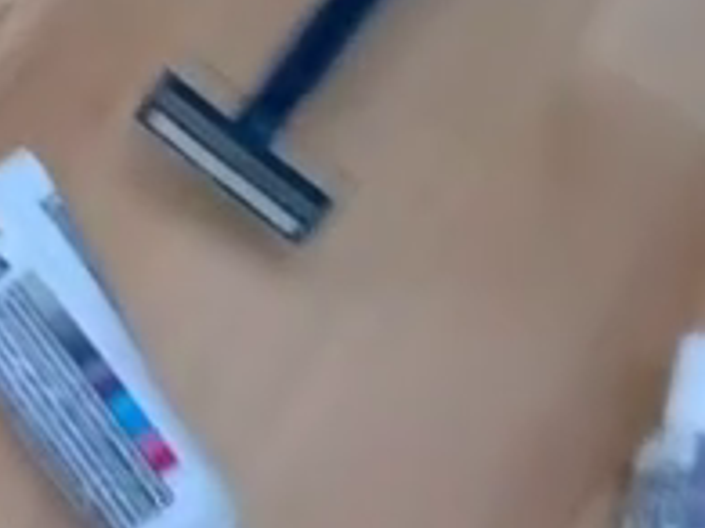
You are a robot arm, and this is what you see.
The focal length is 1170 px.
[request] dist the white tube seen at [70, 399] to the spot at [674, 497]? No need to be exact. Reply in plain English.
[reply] Straight-line distance, the white tube seen at [70, 399] to the spot at [674, 497]: 4 inches.
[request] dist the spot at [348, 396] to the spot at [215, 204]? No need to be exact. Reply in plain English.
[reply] Straight-line distance, the spot at [348, 396] to the spot at [215, 204]: 2 inches.
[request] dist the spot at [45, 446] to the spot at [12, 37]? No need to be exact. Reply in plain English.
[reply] Straight-line distance, the spot at [45, 446] to the spot at [12, 37]: 4 inches.
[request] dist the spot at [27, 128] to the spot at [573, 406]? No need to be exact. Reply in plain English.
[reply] Straight-line distance, the spot at [27, 128] to the spot at [573, 406]: 5 inches.
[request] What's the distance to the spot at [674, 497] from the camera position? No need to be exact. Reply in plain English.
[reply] The z-distance from the camera to the spot at [674, 497] is 9 inches.
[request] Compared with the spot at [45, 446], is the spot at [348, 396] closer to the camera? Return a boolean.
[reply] False
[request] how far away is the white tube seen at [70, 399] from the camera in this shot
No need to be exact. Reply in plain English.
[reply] The z-distance from the camera to the white tube seen at [70, 399] is 8 inches.
